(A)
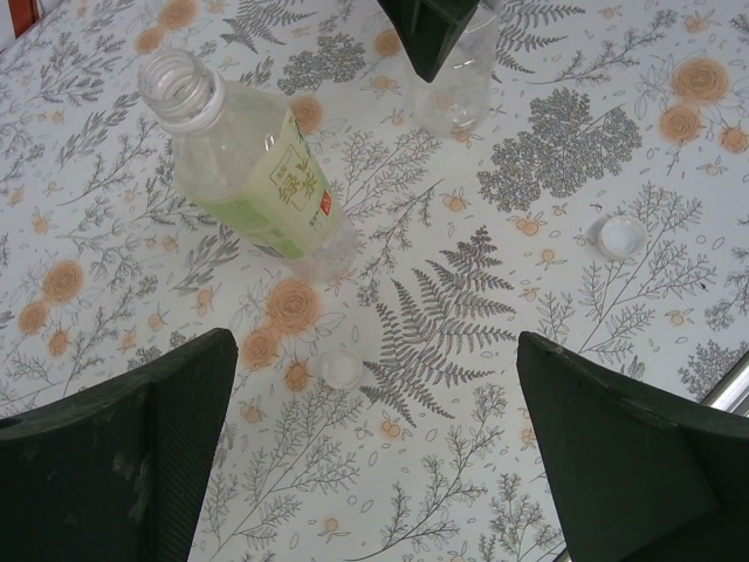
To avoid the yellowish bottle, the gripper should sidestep right.
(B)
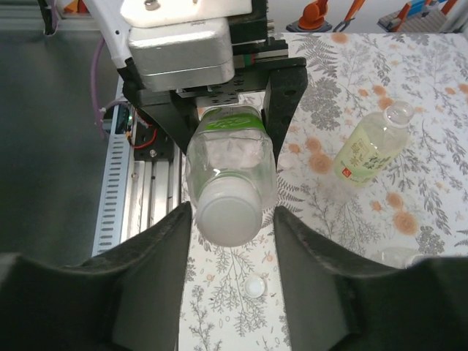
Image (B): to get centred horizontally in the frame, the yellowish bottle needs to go left.
